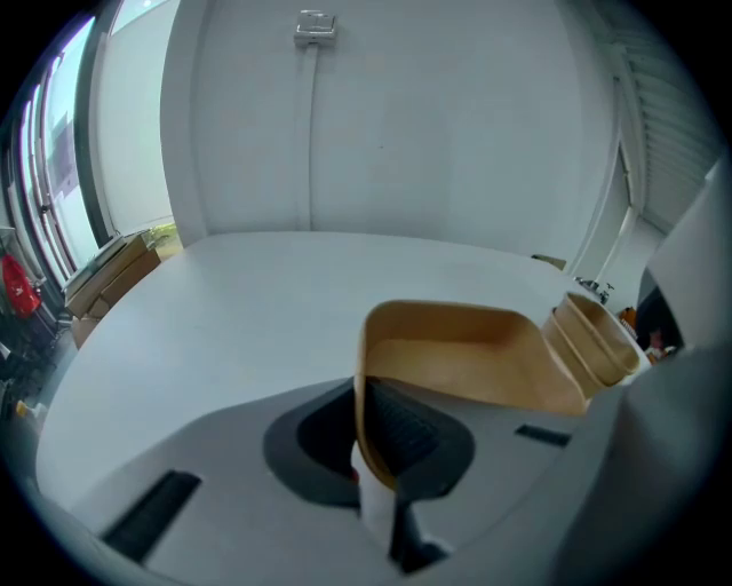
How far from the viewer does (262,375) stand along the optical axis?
12.4 cm

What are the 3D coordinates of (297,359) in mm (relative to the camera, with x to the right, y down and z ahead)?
(-59, 60, 140)

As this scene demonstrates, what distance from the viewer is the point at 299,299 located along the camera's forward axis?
0.201 m

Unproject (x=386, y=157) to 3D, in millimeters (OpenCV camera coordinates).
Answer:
(50, -333, 360)

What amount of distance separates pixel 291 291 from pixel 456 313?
191mm

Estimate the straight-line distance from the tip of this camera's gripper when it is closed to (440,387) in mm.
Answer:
68

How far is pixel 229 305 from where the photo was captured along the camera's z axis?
0.179 metres

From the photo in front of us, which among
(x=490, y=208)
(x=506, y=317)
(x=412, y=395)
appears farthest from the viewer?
(x=490, y=208)

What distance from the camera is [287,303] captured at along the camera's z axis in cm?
19.2

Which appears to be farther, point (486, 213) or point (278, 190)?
point (486, 213)

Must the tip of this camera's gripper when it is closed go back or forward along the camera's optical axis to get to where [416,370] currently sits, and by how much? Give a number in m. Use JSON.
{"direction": "forward", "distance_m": 0.027}

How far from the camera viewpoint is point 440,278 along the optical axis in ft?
0.900

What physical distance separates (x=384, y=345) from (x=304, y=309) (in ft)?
0.327

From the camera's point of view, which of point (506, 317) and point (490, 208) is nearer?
point (506, 317)

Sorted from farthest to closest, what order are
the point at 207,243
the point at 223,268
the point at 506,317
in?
the point at 207,243
the point at 223,268
the point at 506,317

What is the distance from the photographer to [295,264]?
0.266 m

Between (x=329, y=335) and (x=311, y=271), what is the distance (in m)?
0.125

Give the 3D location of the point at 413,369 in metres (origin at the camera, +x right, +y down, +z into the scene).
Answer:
(0.041, 0.066, 0.137)

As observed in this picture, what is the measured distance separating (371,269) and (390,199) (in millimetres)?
268

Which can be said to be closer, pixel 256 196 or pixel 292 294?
pixel 292 294

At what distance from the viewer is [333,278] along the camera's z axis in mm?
244

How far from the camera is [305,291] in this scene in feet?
0.707

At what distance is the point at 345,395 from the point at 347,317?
0.104 metres

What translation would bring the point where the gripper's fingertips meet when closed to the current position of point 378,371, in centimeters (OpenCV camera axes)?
(0.2, 1.1, 2.3)

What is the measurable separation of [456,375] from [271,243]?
0.387m

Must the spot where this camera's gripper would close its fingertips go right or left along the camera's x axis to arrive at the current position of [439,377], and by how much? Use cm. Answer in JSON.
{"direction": "right", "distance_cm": 5.7}

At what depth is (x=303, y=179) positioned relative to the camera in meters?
0.359
